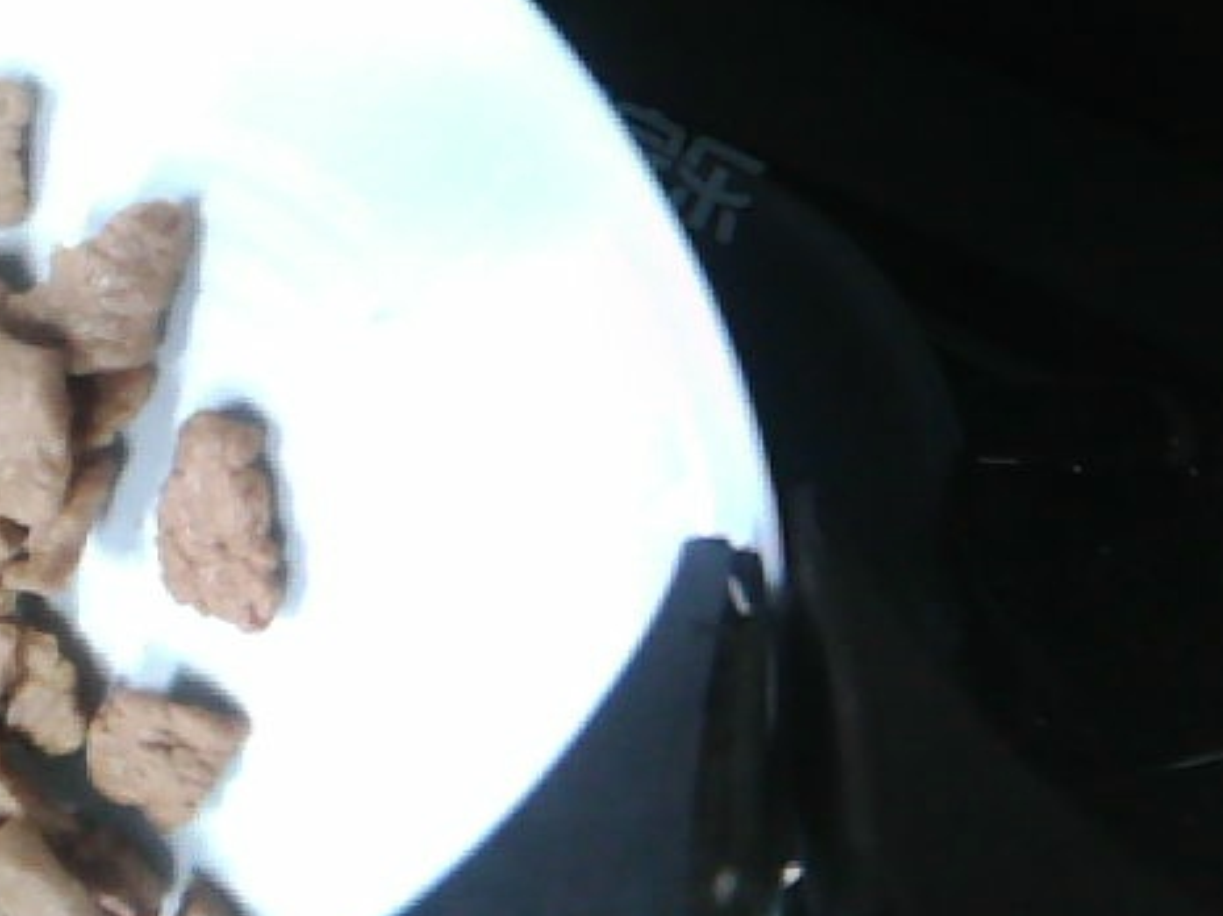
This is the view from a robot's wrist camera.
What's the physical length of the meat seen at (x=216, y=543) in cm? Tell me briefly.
2.3 cm or so.
